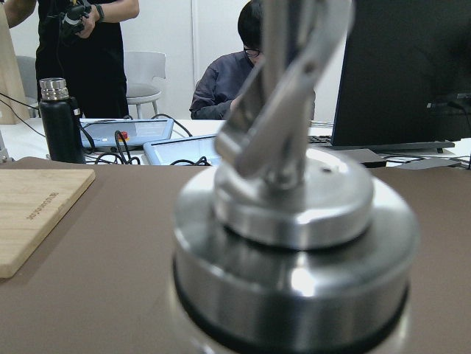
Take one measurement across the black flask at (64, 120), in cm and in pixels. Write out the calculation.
Actual size ≈ 7.1 cm
Opposite edges: (43, 123), (78, 119)
Size in pixels = √((78 - 43)² + (123 - 119)²) = 35 px
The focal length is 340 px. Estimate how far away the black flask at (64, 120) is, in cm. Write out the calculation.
Distance from the camera = focal length × actual size / size in pixels = 340 × 7.1 / 35 = 69.0 cm
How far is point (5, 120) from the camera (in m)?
1.208
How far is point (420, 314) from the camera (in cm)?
30.1
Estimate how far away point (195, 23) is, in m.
2.273
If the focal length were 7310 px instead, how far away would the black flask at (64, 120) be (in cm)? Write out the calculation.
Distance from the camera = focal length × actual size / size in pixels = 7310 × 7.1 / 35 = 1482.9 cm
